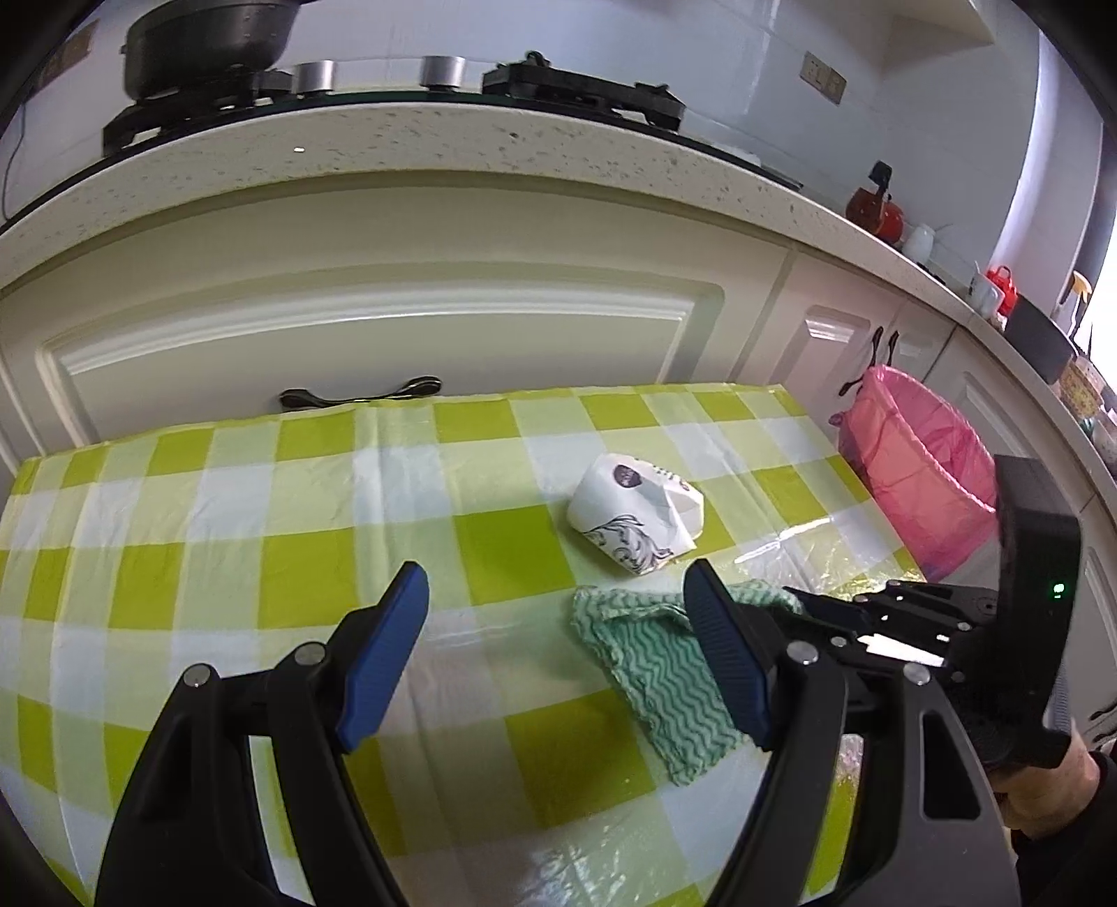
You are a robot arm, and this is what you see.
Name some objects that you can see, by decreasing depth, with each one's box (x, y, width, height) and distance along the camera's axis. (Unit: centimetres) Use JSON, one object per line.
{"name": "red kettle", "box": [845, 161, 47, 75], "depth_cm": 64.6}
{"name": "crumpled white paper cup", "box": [568, 454, 136, 121], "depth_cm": 20.8}
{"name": "green cloth", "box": [573, 580, 228, 205], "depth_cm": 18.9}

